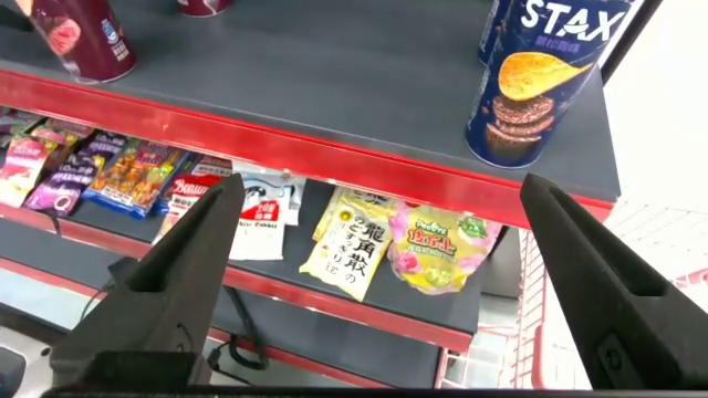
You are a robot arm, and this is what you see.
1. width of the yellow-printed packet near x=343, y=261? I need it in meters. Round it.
Looks like 0.12 m.
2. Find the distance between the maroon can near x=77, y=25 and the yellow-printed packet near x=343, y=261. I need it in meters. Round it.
roughly 0.51 m
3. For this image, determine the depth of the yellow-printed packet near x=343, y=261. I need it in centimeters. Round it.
Roughly 68 cm from the viewpoint.
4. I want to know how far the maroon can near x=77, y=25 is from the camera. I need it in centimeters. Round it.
31 cm from the camera.
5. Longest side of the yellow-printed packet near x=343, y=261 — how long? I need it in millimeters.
around 176 mm
